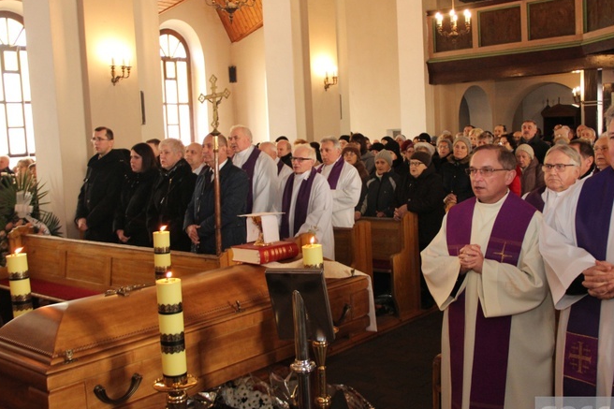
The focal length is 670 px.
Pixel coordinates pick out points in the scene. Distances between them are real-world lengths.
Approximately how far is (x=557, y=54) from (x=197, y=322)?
1255 cm

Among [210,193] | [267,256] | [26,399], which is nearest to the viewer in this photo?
[26,399]

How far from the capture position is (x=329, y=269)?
388cm

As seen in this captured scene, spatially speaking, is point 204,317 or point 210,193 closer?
point 204,317

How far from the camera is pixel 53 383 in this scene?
2542 millimetres

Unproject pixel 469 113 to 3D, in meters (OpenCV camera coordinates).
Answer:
(4.51, -2.52, 18.59)

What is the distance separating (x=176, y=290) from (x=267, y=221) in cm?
185

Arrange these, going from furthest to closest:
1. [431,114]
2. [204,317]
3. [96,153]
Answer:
1. [431,114]
2. [96,153]
3. [204,317]

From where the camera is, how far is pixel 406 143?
10.5 metres

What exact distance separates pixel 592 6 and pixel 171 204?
34.1ft

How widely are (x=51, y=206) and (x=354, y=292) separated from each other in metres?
5.33

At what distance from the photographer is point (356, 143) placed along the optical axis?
798cm

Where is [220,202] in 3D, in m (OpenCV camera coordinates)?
(-0.62, -0.01, 4.78)

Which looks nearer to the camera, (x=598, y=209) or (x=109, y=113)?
(x=598, y=209)

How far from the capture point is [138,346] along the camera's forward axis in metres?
2.84

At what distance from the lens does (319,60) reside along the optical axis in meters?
9.99

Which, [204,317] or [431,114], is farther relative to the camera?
[431,114]

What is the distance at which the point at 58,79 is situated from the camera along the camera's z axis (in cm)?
773

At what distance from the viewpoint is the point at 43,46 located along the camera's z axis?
768 centimetres

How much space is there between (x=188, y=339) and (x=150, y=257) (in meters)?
1.96

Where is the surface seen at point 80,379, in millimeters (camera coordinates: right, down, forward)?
(-891, 687, 2626)

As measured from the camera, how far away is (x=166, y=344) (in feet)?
7.35

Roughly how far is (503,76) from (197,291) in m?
12.7
